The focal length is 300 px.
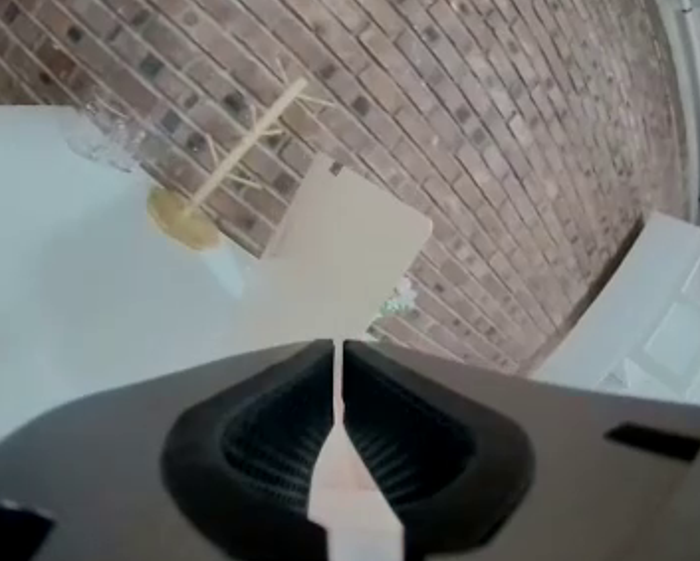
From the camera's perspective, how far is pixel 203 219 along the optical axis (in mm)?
549

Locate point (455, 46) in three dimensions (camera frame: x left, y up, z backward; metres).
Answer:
(-0.258, 0.527, -0.538)

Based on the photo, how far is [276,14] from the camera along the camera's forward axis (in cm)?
41.6

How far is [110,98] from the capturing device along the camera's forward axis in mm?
408

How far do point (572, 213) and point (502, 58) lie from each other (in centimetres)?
63.6

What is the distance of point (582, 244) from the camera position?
1051mm

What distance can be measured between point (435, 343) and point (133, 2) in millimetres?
1221

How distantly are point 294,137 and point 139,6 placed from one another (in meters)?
0.417

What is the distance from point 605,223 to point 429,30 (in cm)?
111.0

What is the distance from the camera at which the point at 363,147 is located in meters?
0.610

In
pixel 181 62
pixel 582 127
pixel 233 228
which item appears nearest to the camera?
pixel 181 62

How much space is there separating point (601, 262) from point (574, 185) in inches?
21.52

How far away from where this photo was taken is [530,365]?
1.370 m

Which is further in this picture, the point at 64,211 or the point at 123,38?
the point at 123,38

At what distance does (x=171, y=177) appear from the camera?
1.738ft

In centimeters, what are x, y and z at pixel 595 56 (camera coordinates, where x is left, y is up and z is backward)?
(-84.2, 67.4, -64.9)

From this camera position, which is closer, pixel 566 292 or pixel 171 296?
pixel 171 296

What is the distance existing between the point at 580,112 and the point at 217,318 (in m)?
1.146

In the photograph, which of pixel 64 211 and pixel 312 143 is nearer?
pixel 64 211

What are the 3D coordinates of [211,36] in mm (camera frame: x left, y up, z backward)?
(266, 446, -407)

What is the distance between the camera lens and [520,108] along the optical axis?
668mm

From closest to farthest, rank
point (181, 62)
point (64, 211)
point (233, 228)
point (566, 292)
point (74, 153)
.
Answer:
point (64, 211), point (74, 153), point (181, 62), point (233, 228), point (566, 292)

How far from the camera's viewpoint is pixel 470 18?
50.8cm
